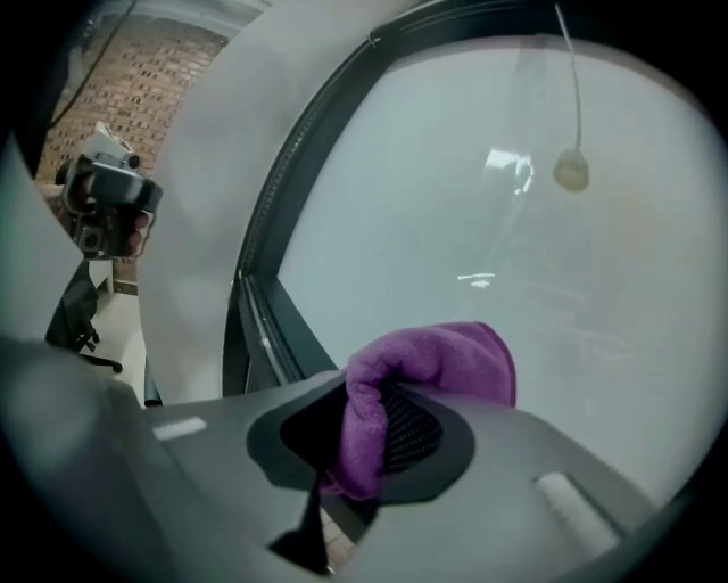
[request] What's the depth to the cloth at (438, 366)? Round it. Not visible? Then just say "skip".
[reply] About 7 centimeters from the camera.
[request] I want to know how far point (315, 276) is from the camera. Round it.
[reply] Maybe 32 centimeters.
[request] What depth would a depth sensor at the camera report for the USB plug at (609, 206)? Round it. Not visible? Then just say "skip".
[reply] skip
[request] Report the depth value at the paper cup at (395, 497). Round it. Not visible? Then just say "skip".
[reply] skip
